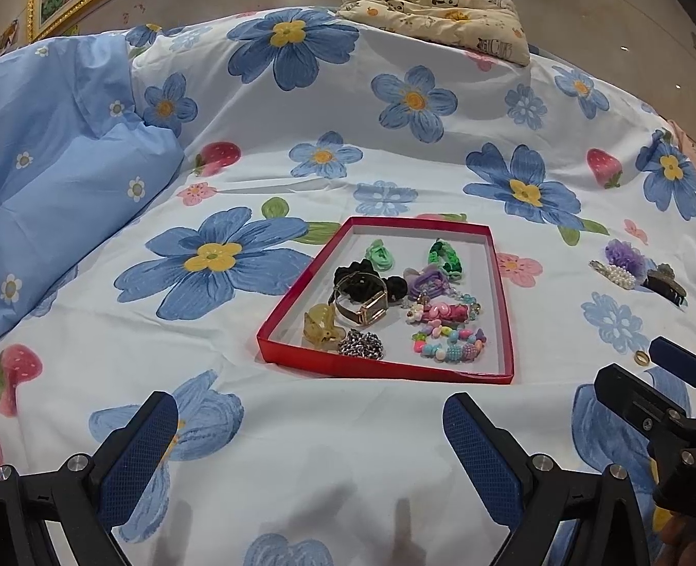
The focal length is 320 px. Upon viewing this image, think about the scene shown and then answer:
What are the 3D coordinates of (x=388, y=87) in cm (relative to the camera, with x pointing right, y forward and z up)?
(9.2, 55.4, 39.6)

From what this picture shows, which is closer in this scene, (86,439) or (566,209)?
(86,439)

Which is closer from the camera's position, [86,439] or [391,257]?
[86,439]

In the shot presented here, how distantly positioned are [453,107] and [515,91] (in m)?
0.175

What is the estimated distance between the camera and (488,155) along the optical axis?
0.600m

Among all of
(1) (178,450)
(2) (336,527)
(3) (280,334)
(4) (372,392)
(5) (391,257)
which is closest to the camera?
(2) (336,527)

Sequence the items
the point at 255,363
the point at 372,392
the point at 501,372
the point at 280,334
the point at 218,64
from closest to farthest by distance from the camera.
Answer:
the point at 372,392
the point at 501,372
the point at 255,363
the point at 280,334
the point at 218,64

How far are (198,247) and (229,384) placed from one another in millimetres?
312

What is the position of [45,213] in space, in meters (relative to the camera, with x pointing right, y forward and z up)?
(-0.491, 0.335, 0.130)

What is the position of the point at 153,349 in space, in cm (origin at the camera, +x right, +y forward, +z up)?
(-18.8, 26.2, -6.2)

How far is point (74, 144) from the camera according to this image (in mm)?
464

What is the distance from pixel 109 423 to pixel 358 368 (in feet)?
0.651

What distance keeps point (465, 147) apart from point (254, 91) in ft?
1.498

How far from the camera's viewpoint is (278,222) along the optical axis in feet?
1.599

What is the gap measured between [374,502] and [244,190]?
569 mm

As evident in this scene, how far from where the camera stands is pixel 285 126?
608 mm

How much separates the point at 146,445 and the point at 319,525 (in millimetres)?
93

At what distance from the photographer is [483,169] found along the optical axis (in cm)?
60.9

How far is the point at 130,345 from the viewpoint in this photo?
0.263m

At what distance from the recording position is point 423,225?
1.509ft

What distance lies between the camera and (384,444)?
160 mm

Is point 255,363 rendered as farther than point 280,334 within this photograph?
No

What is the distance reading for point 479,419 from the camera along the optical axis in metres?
0.091
